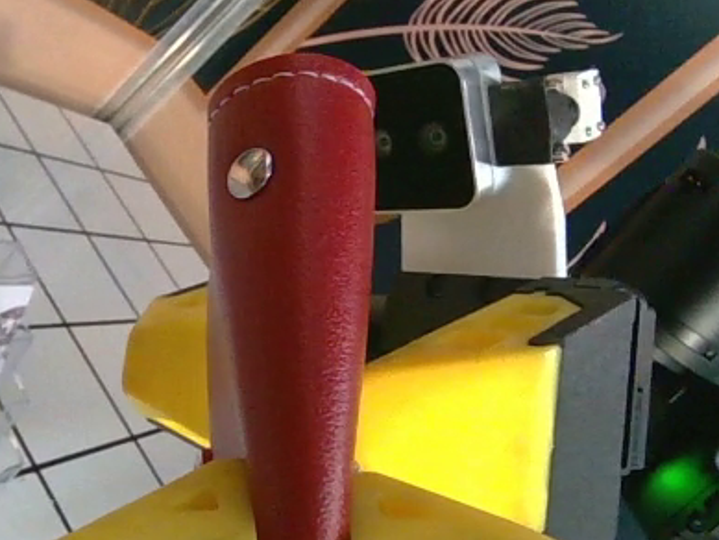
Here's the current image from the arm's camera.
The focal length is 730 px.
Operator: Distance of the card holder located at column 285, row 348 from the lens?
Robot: The camera is 7.9 cm from the card holder located at column 285, row 348.
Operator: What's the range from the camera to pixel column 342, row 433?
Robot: About 7.8 cm.
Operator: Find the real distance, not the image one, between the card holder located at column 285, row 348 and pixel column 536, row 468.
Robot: Somewhere around 7.0 cm.
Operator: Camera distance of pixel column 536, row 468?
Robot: 13.1 cm.
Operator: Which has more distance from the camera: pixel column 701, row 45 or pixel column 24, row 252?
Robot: That's pixel column 701, row 45.
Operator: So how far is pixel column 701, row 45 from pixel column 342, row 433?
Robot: 77.5 cm
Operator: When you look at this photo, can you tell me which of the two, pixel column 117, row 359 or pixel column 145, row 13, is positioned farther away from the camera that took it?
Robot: Pixel column 145, row 13, it's more distant.
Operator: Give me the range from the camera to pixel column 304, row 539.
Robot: It's about 7.2 cm away.
